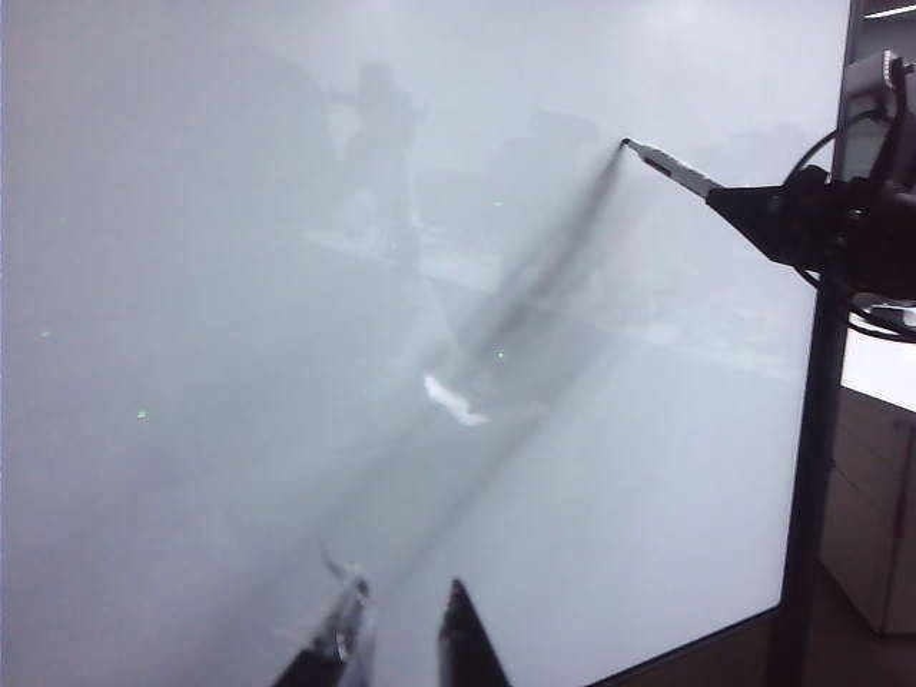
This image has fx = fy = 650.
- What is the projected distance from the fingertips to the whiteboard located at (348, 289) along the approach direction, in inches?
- About 13.6 inches.
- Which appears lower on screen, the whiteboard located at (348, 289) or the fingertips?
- In the picture, the fingertips appear lower than the whiteboard located at (348, 289).
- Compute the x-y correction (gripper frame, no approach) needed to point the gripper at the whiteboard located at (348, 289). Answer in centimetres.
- Move the gripper 7.8 centimetres left and 10.5 centimetres down.
